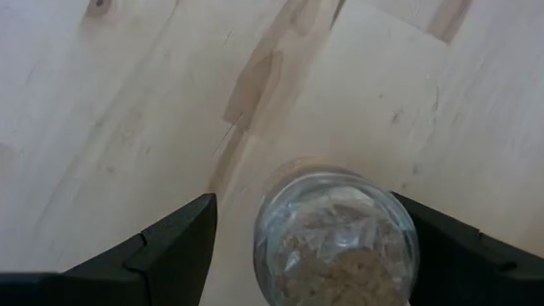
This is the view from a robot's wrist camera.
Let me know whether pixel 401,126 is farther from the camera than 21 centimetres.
No.
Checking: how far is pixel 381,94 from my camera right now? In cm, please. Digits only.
12.0
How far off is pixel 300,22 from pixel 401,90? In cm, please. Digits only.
4.6
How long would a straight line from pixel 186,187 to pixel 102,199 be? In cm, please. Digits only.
3.4
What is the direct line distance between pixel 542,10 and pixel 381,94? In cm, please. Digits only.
6.8
